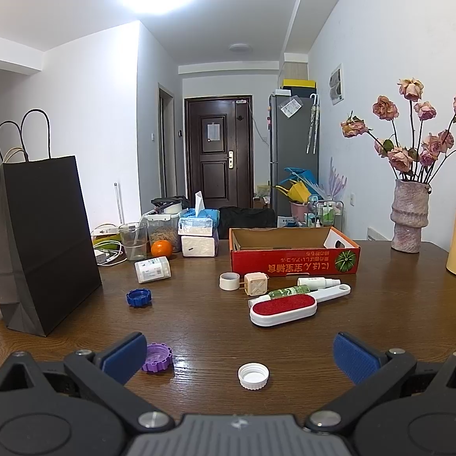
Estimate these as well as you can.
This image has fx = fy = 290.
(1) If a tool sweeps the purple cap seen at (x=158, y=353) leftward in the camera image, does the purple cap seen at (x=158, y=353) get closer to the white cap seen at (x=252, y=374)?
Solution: no
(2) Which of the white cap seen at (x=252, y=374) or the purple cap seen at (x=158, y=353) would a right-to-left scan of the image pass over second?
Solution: the purple cap
